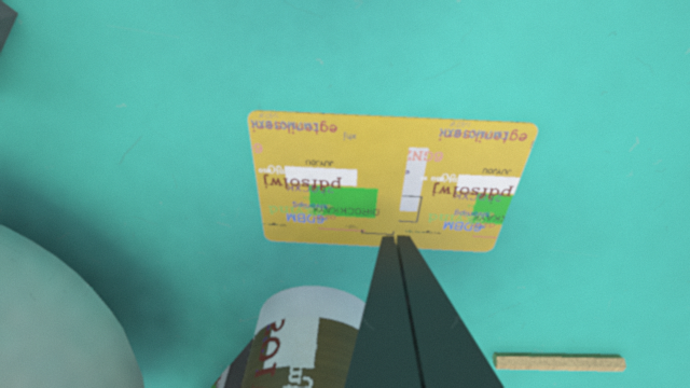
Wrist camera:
Prompt: How much reach is still needed along the approach axis to get level with the spot at 567,288?
Response: 1.9 cm

Prompt: Verify: TCP axis passes within 2 cm of the card at 386,177.
Response: yes

Prompt: How far should the hand move laterally to line up with the driver bit at 559,361?
Response: right: 8.8 cm

Prompt: How far should I advance the hand so its fingertips are level with the card at 386,177?
Response: 2.3 cm

Prompt: How far would the fingers have to move in a straight line to touch the spot at 346,254?
Response: 4.1 cm

Prompt: Does the extended centerline of the gripper come within 5 cm of the spot at 567,288?
Response: no

Prompt: What's the fingertip-to-target distance if the target is the spot at 149,222?
Response: 9.4 cm

